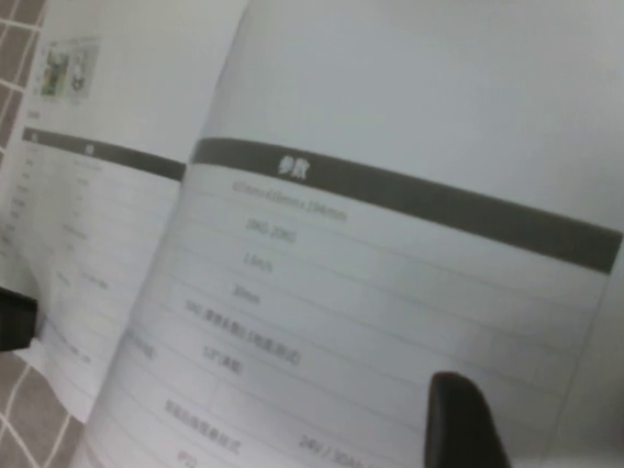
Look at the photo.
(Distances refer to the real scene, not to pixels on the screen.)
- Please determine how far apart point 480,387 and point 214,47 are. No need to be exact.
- about 17 centimeters
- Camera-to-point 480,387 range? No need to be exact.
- about 15 centimeters
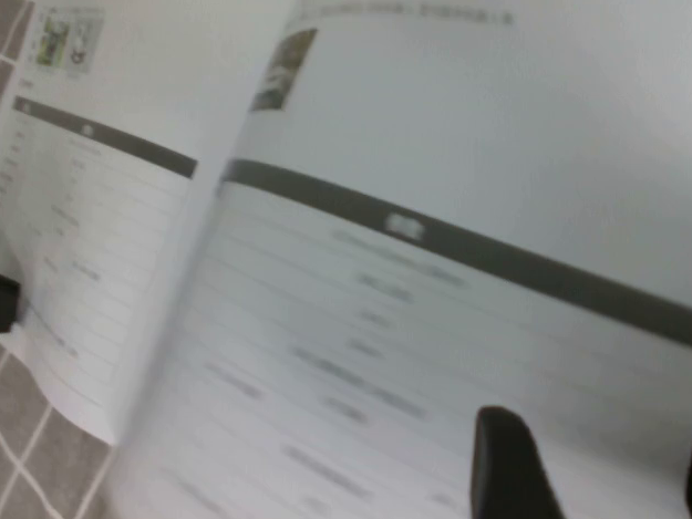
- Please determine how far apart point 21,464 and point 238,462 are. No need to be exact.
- about 15 centimeters
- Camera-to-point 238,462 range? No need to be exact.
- about 20 centimeters
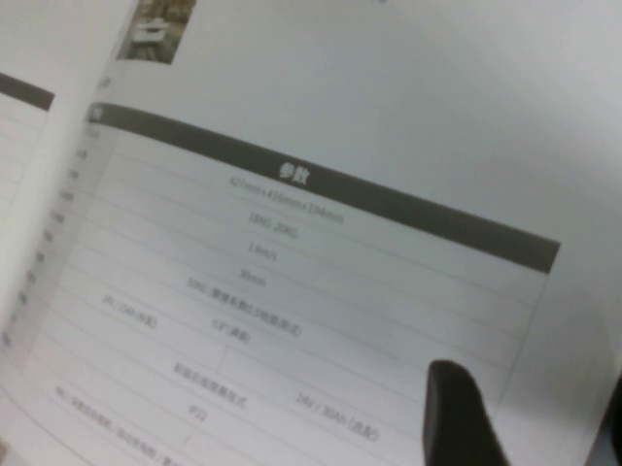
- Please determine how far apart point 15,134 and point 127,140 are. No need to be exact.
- about 7 centimeters
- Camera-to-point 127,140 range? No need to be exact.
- about 20 centimeters
